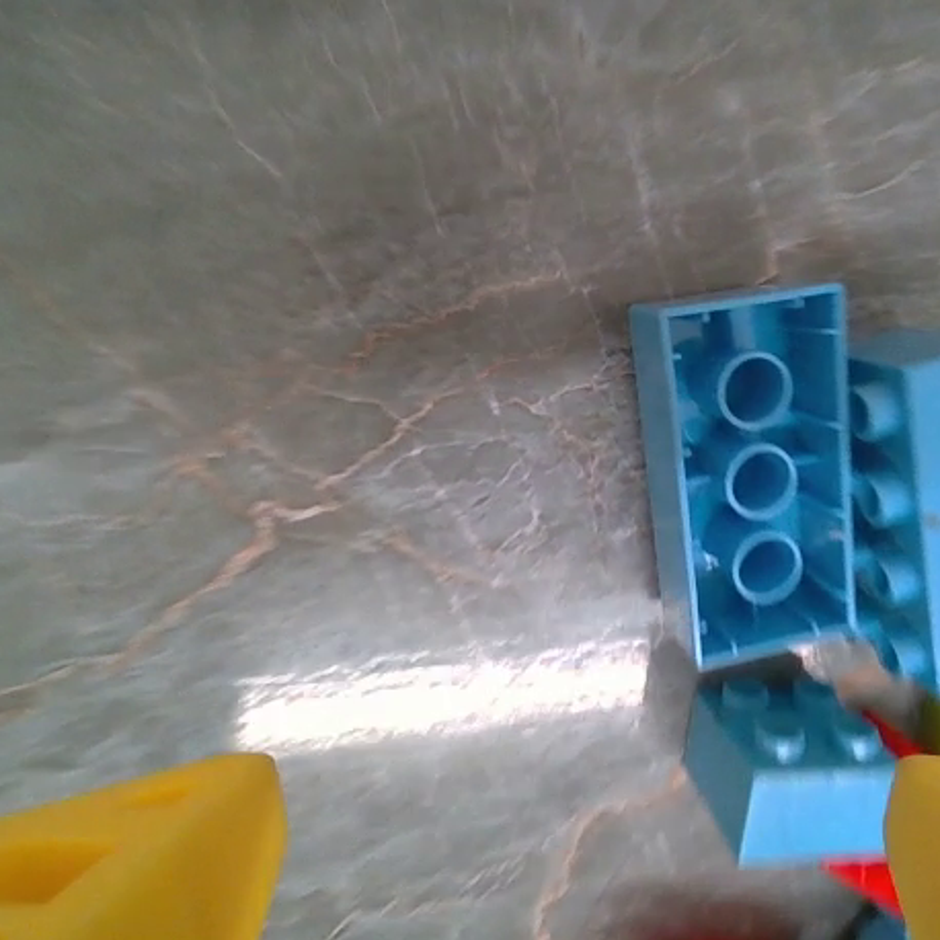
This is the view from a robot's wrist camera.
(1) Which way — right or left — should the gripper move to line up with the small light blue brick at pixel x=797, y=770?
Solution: right
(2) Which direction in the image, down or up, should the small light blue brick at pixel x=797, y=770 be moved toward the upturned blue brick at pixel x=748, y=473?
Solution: up
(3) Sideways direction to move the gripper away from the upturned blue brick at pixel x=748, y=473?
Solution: left
